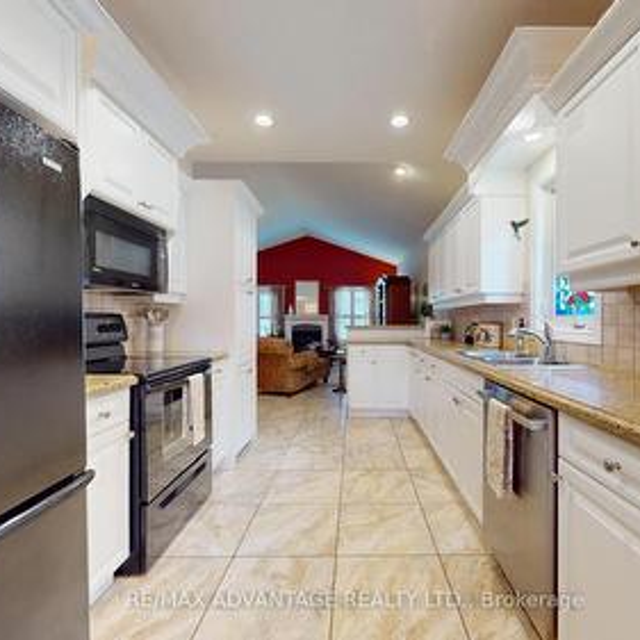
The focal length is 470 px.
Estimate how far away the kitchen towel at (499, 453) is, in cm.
176.8
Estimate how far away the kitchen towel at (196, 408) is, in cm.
261.3
